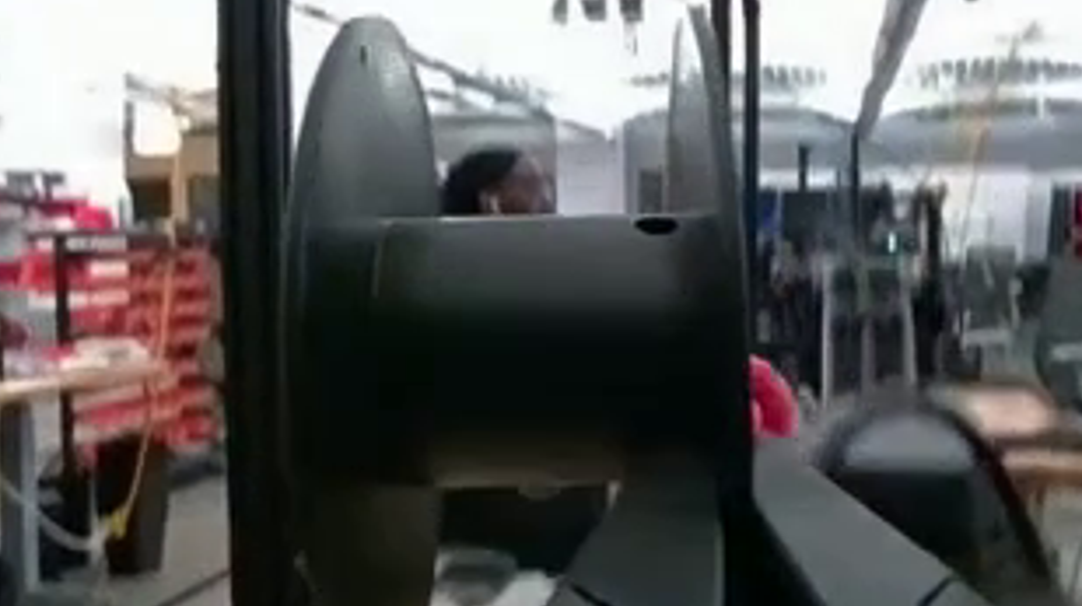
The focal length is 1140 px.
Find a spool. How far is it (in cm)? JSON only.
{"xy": [512, 348], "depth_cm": 11.0}
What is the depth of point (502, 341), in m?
0.11
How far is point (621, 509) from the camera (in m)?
0.09
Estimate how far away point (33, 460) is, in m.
3.65
